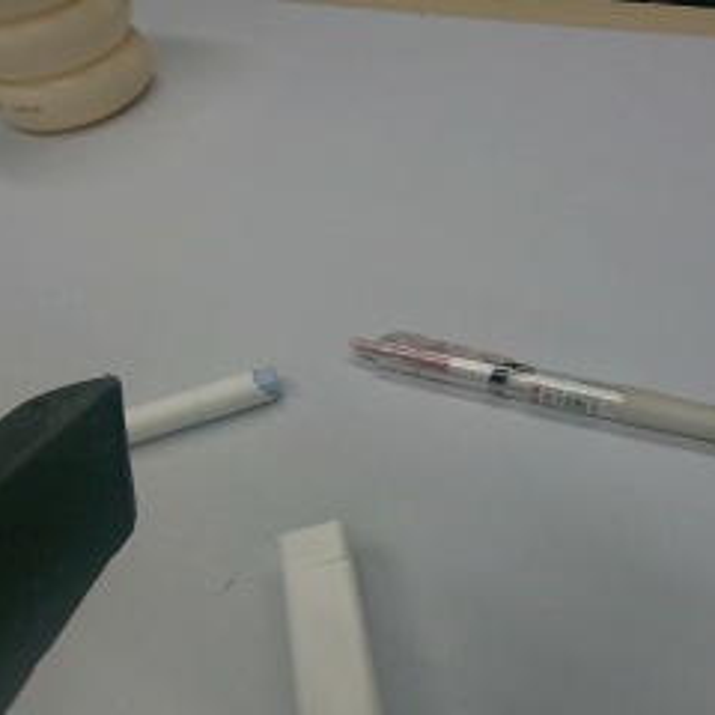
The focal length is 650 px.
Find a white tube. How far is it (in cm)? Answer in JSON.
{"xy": [335, 671], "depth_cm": 15.1}
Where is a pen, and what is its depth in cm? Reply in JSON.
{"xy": [409, 353], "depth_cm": 22.9}
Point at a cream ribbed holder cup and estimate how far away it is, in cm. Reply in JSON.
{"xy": [58, 55], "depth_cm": 35.5}
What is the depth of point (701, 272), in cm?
24.9
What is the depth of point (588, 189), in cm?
29.0
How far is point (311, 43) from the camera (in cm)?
43.2
